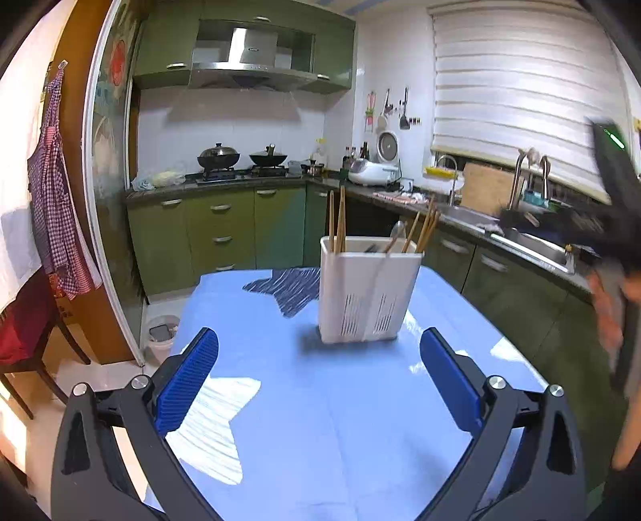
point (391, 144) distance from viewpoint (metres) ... 1.6
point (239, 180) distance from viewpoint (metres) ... 1.5
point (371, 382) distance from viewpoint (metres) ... 0.3
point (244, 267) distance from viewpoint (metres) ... 1.8
